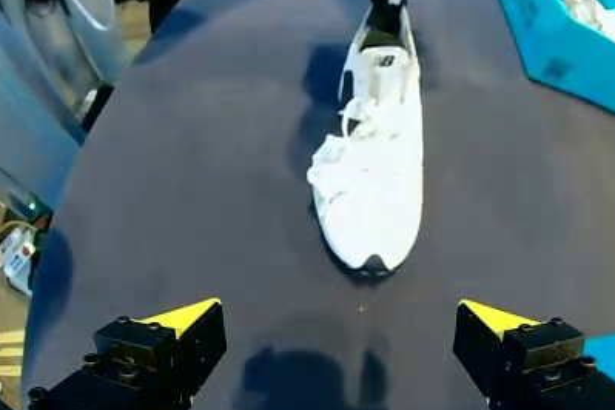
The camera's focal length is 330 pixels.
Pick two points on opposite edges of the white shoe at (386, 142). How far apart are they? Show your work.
True size ≈ 9.2 cm
Endpoints: (324, 142), (421, 142)
Apparent size = 421 − 324 = 97 px
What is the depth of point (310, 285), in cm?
29.9
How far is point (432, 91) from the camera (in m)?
0.419
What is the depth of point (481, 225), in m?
0.337
